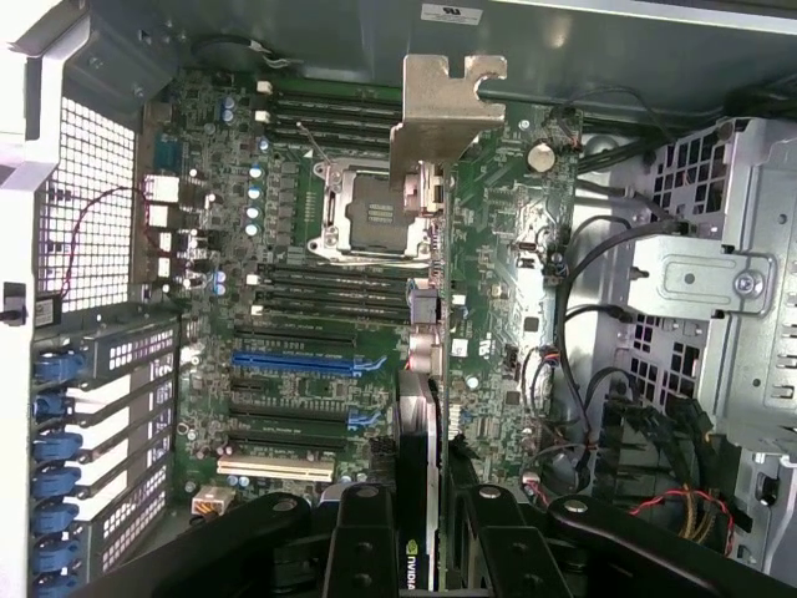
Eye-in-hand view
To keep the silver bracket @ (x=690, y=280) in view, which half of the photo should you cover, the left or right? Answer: left
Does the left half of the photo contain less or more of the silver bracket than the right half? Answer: less
